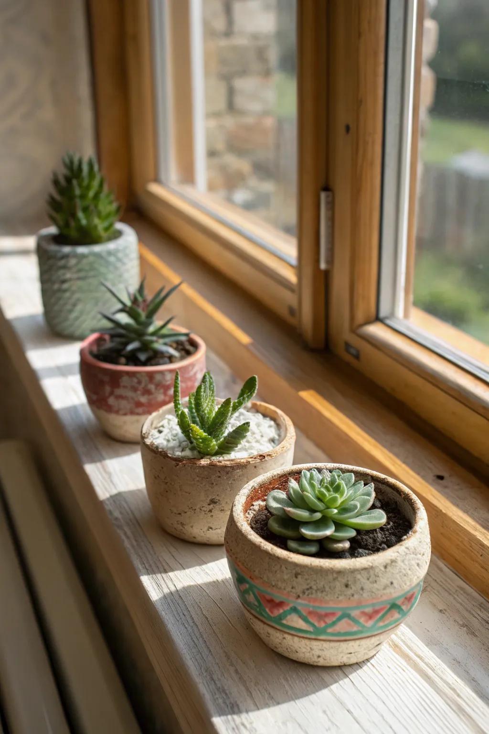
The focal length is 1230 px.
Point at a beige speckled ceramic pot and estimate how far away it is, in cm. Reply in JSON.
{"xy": [326, 586], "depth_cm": 66.8}
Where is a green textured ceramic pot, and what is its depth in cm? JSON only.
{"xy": [84, 279], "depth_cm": 109.3}
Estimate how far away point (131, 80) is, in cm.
145.5
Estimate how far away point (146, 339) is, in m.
0.928
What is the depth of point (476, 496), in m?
0.801
